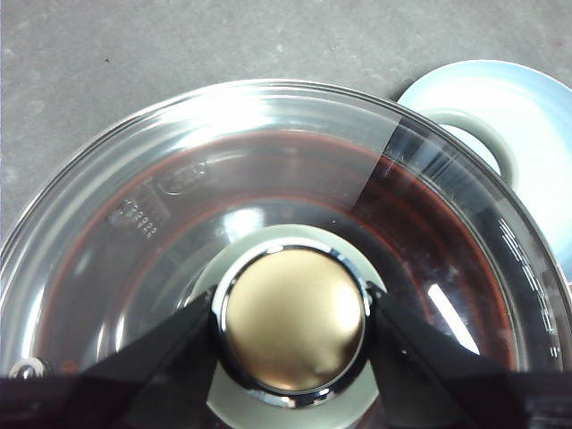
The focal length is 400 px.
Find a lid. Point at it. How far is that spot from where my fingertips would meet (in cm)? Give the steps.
Where the fingertips would meet: at (292, 297), depth ≈ 13.3 cm
Lid: at (183, 185), depth ≈ 20.8 cm
Forward = object depth - fingertip depth = 20.8 - 13.3 = 7.5 cm
Right of the fingertips ≈ -5.6 cm
Down from the fingertips ≈ -4.2 cm
Total distance = √(forward² + right² + down²) = √(7.5² + (-5.6)² + (-4.2)²) = 10.3 cm
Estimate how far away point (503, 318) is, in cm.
18.4
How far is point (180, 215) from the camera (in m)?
0.21
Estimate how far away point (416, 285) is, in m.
0.21
